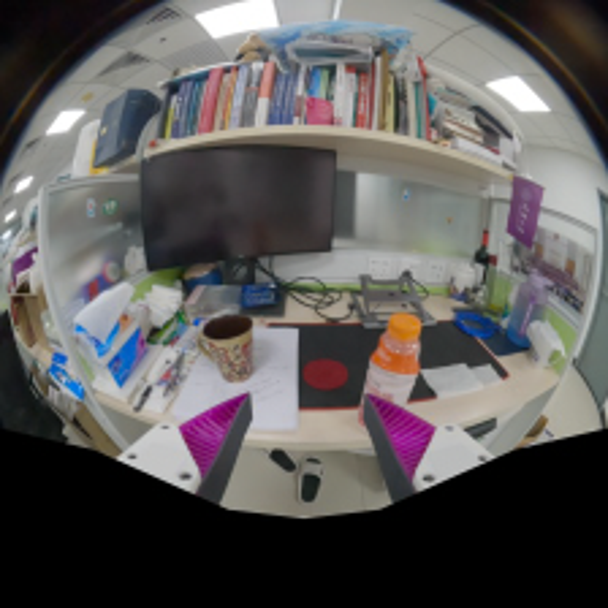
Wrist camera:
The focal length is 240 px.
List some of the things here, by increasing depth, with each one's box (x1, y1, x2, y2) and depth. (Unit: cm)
- orange plastic bottle: [364, 312, 421, 404], 25.5 cm
- brown patterned mug: [198, 315, 252, 383], 35.5 cm
- white paper sheet: [171, 326, 299, 432], 40.6 cm
- black desk mat: [274, 323, 508, 410], 55.6 cm
- black computer monitor: [141, 147, 337, 271], 55.8 cm
- blue cable coil: [453, 312, 499, 339], 60.0 cm
- metal laptop stand: [350, 271, 437, 328], 74.1 cm

